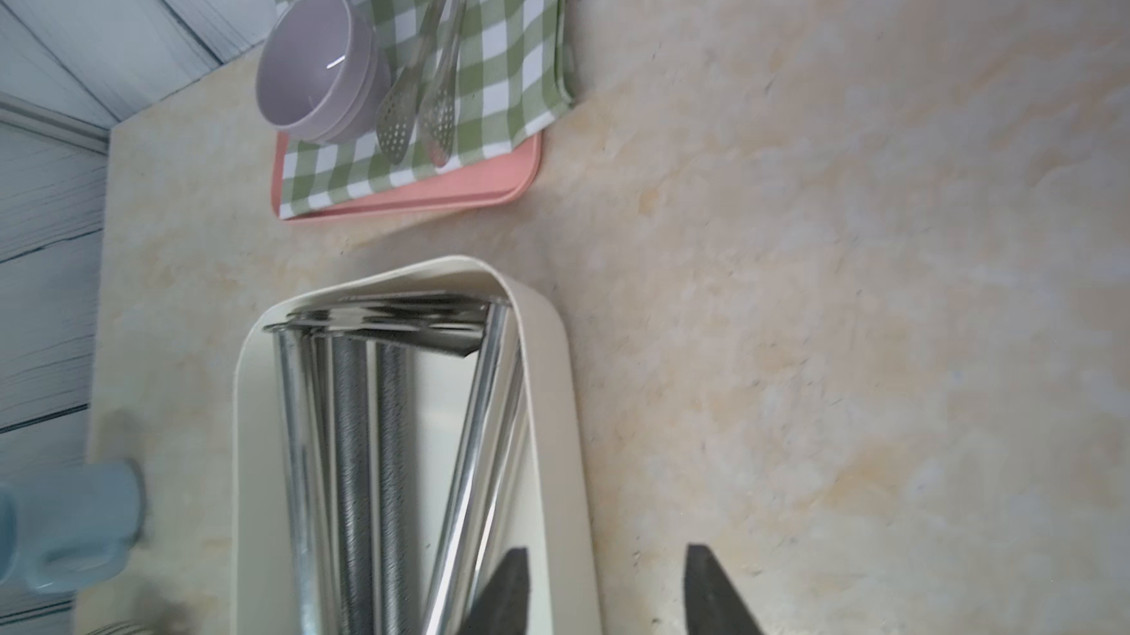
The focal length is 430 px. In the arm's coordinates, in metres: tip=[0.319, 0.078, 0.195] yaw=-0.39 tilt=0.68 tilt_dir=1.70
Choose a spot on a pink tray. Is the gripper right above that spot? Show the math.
Pink tray: pixel (495, 180)
Where the gripper would land: (726, 429)
Error right in the image ≈ -0.173 m
Error up in the image ≈ 0.170 m
Image right, in the arm's axes = (cos(yaw), sin(yaw)) = (cos(-0.39), sin(-0.39)) = (0.925, -0.380)
Image up, in the arm's axes = (-sin(yaw), cos(yaw)) = (0.380, 0.925)
Move = error right × image right + error up × image up = -0.173 × (0.925, -0.380) + 0.170 × (0.380, 0.925) = (-0.095, 0.223) m
Target = tip + move = (0.319, 0.078) + (-0.095, 0.223) = (0.224, 0.301) m
Distance to move = √((-0.095)² + 0.223²) = 0.242 m
Lined up (within 0.02 m)? 0.242 ≥ 0.02, so no
